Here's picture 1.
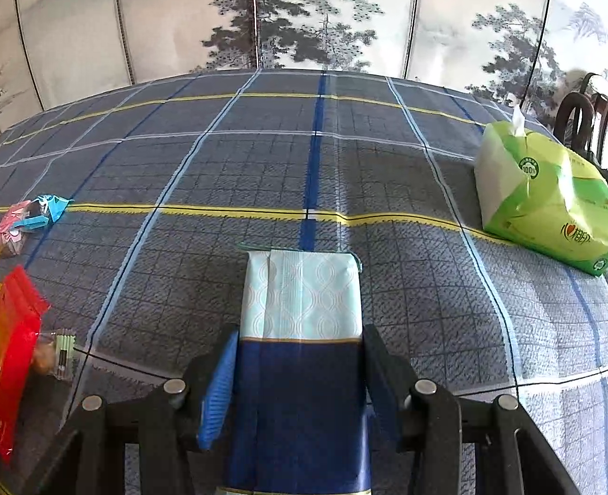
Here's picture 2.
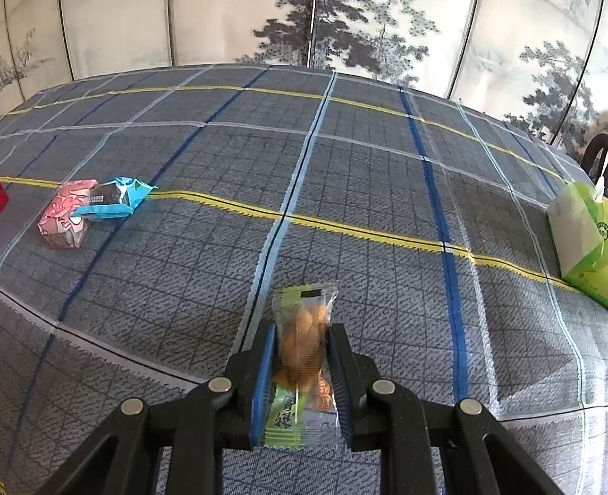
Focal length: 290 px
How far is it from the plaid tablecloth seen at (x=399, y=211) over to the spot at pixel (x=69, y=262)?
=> 22.1 cm
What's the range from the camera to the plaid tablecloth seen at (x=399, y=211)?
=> 19.1 cm
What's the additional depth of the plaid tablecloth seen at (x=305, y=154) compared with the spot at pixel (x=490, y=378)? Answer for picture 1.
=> 11.7 cm
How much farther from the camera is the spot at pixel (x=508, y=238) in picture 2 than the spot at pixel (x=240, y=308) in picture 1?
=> 5.3 cm
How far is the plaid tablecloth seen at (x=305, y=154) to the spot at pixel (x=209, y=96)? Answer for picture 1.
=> 20.0 cm
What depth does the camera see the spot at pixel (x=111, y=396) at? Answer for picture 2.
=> 9.5 cm
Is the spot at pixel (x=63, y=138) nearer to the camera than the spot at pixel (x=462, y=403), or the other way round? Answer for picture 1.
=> the spot at pixel (x=462, y=403)
